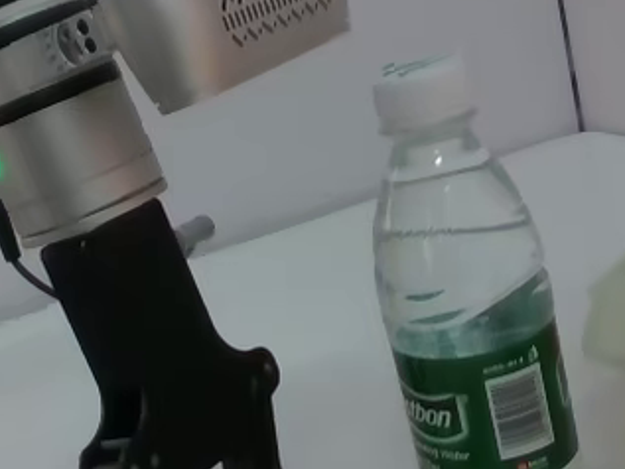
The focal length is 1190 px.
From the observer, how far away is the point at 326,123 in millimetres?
938

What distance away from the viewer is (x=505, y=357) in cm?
41.4

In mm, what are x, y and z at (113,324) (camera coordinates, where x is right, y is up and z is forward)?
(-66, -30, 393)

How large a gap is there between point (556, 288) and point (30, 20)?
0.40 meters

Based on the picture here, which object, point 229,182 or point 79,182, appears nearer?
point 79,182

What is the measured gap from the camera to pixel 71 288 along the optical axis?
39.3 centimetres

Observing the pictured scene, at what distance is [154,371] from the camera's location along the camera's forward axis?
0.40m

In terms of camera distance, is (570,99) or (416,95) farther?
(570,99)

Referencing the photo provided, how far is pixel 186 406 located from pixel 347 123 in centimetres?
56.2

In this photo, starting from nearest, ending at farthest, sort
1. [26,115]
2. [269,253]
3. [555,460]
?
[26,115], [555,460], [269,253]

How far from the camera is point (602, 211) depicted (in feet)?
2.60

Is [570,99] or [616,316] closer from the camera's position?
[616,316]

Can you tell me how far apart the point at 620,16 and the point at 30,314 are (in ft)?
1.60

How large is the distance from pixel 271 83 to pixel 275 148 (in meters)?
0.05

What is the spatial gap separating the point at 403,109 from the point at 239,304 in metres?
0.40

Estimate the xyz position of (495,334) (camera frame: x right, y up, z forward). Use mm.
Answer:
(62, -34, 413)

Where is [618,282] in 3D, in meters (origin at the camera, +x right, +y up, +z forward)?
(0.127, -0.021, 0.514)

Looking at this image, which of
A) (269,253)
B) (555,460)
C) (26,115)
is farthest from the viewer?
(269,253)

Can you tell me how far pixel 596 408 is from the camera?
53.3 centimetres

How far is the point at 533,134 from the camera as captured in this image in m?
0.99

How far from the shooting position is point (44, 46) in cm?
36.9

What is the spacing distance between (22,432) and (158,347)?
289mm

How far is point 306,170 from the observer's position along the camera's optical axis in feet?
3.09
